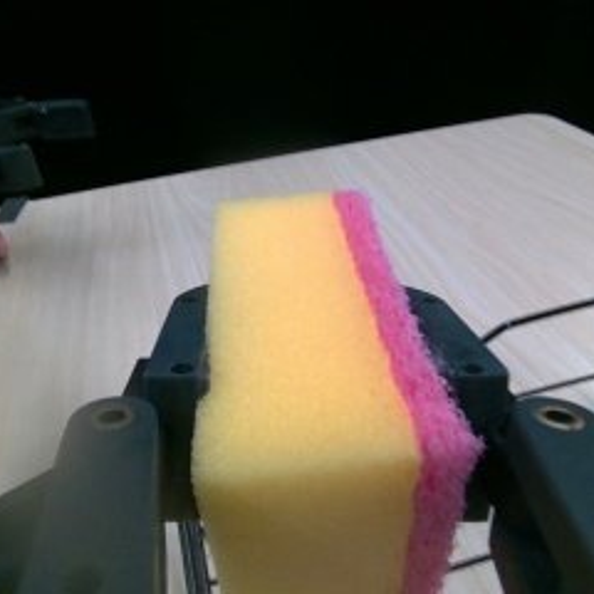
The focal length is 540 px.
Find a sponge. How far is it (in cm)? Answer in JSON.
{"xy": [337, 449], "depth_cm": 5.4}
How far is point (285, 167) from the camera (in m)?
0.484
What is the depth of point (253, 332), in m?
0.067
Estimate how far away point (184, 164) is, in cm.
78.7
